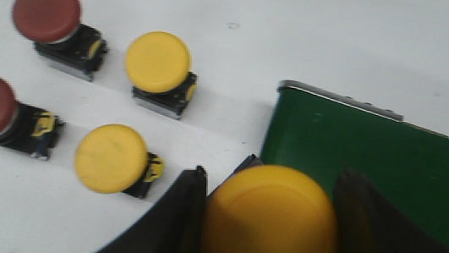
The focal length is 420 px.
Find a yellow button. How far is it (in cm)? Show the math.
Position in the image: (158, 59)
Endpoints: (126, 62), (190, 62)
Apparent span = 190 − 126 = 64 px
Physical span ≈ 3.7 cm
Depth = focal length × physical span / apparent span = 420 × 3.7 / 64 = 24.3 cm
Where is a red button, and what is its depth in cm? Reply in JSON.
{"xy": [47, 7], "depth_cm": 24.9}
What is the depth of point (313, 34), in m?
0.35
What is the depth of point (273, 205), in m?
0.11
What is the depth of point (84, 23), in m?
0.33
